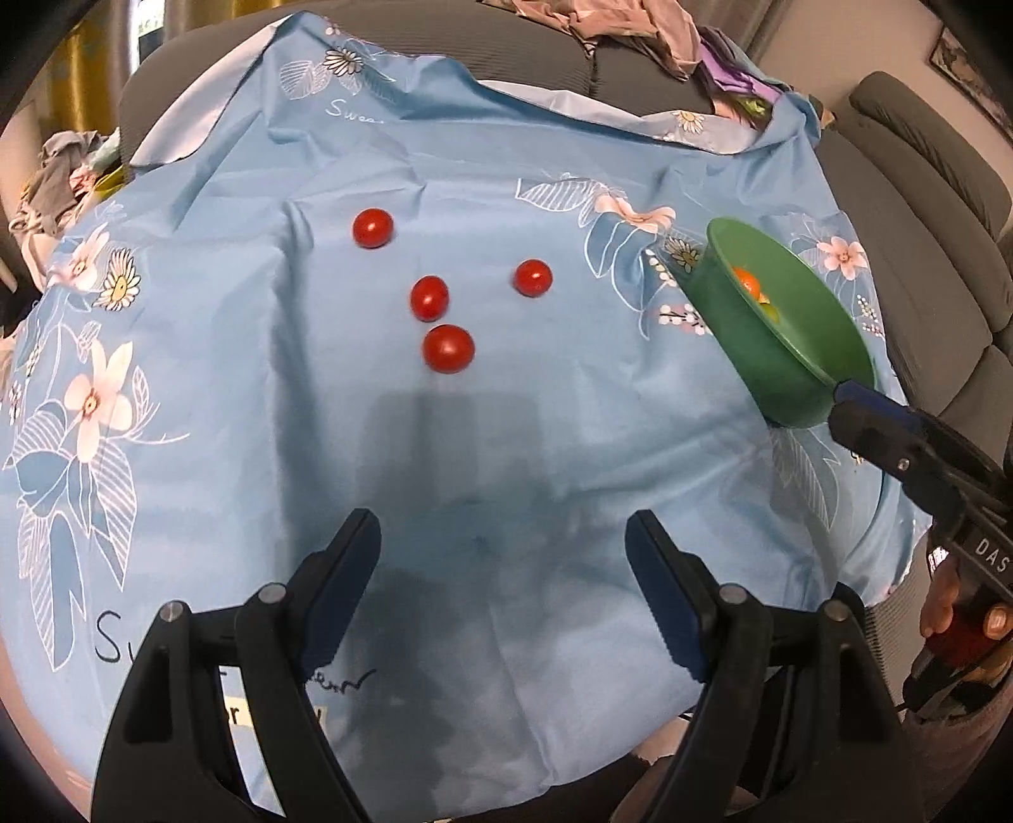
Check whether the width of the red tomato near (448, 347) is under 70 millimeters. Answer yes or no.
Yes
Estimate how far from the lens the green bowl near (792, 361) is. I need it in millimeters.
~201 millimeters
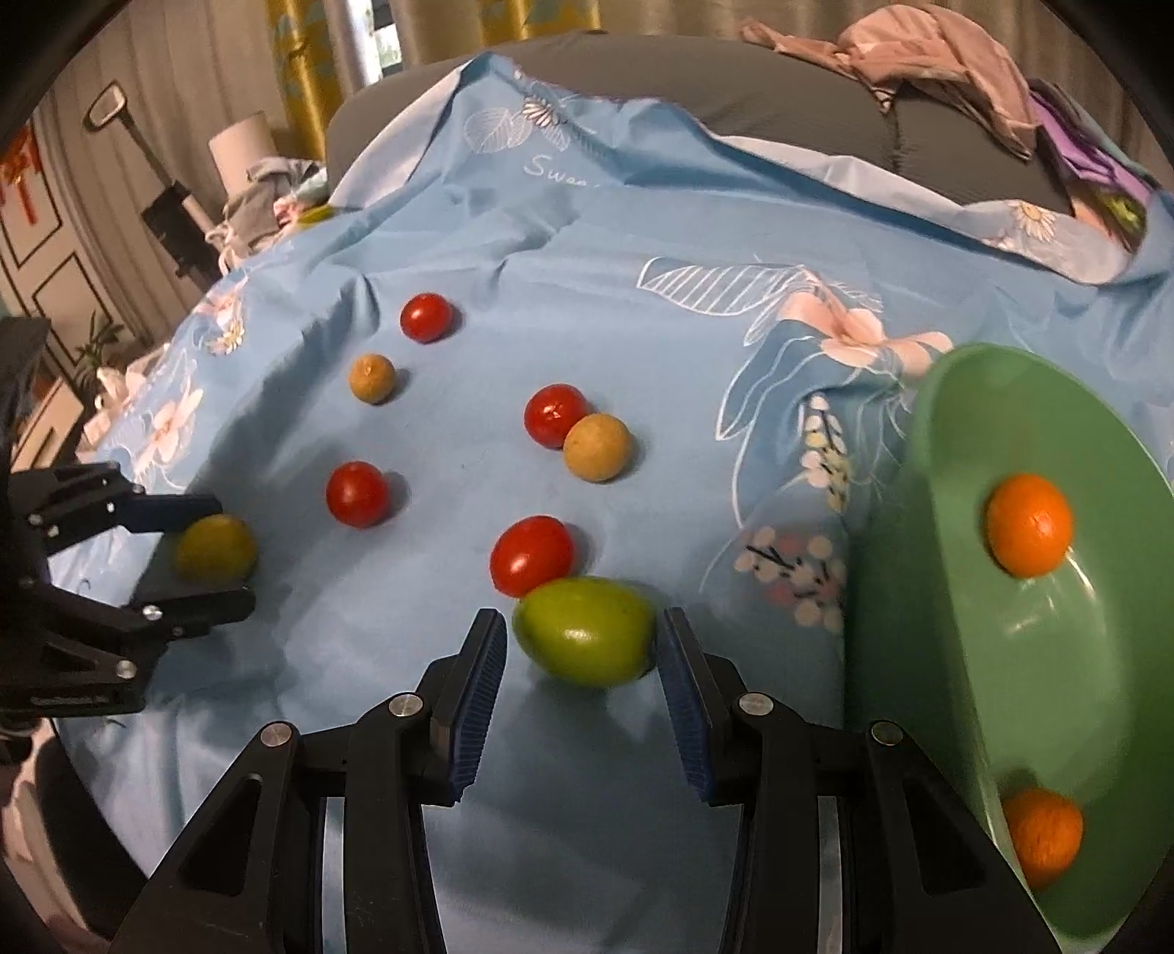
Check whether the width of the yellow fruit near (596, 448) is under 10 millimeters. Answer yes or no.
No
Estimate how far from the lens the blue flowered cloth near (760, 316) is. I need it in millimeters.
~210 millimeters
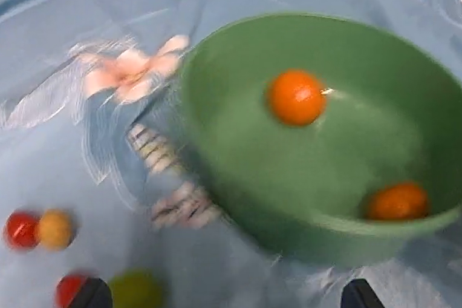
Check whether the width of the large orange near (295, 97) is under 60 millimeters. Answer yes or no.
Yes
Estimate how far from the lens the yellow-green fruit near (137, 290) is. I need it in millimeters.
~189 millimeters
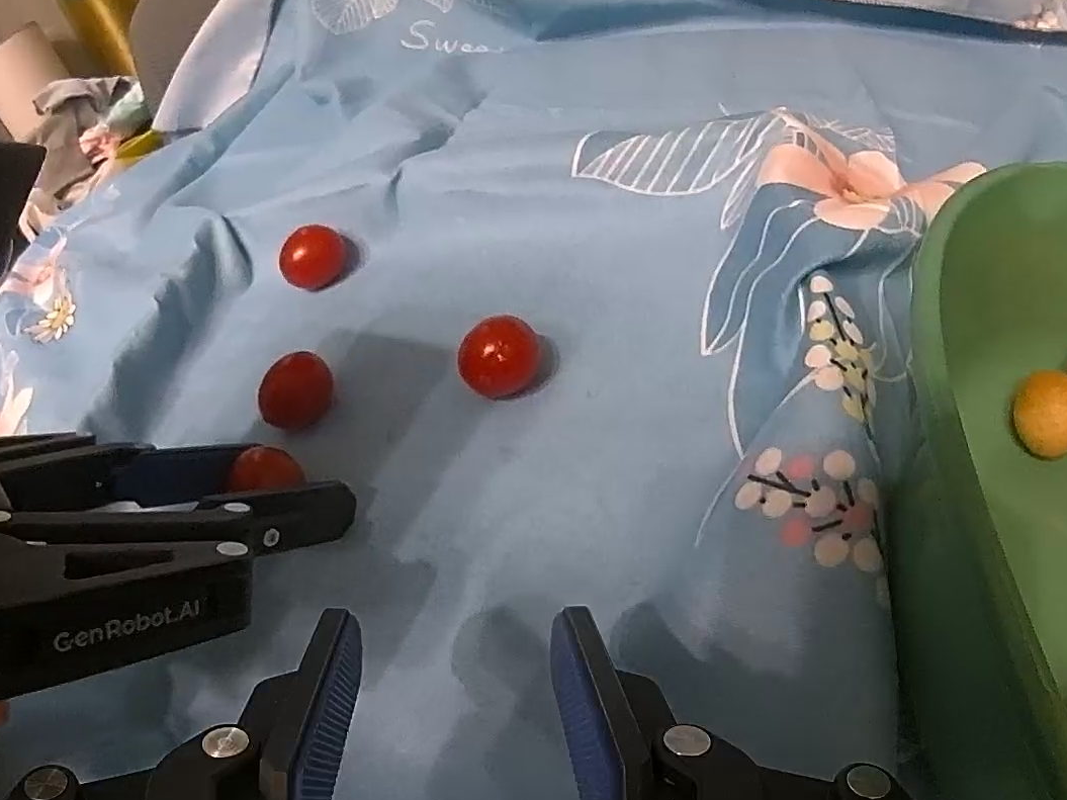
Estimate how far from the lens the red tomato near (501, 352) is. I need it in millimeters.
~194 millimeters
